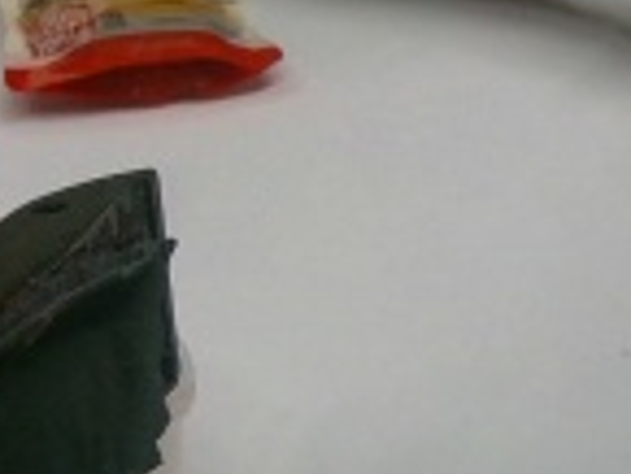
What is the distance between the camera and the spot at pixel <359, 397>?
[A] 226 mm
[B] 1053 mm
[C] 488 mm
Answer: [A]
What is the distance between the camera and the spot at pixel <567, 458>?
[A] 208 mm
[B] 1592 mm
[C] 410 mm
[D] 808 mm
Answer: [A]
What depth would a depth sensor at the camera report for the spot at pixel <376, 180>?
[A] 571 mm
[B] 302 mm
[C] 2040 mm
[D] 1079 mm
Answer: [B]
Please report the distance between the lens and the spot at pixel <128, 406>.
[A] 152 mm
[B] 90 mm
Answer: [B]
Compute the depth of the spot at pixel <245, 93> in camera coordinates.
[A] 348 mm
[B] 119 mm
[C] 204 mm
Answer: [A]
